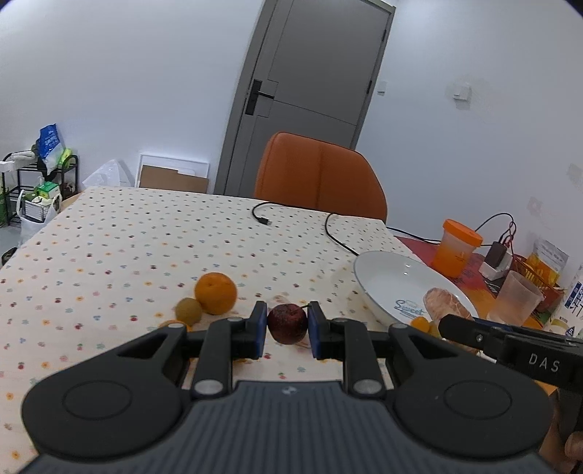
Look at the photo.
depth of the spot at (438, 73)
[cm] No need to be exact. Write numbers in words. one hundred three centimetres
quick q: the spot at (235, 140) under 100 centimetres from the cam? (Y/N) N
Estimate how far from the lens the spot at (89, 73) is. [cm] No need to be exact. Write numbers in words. one hundred seven centimetres
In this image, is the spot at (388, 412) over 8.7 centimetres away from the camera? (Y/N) N
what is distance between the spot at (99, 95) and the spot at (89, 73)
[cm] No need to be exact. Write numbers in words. nineteen centimetres
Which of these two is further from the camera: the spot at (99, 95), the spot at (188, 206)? the spot at (99, 95)
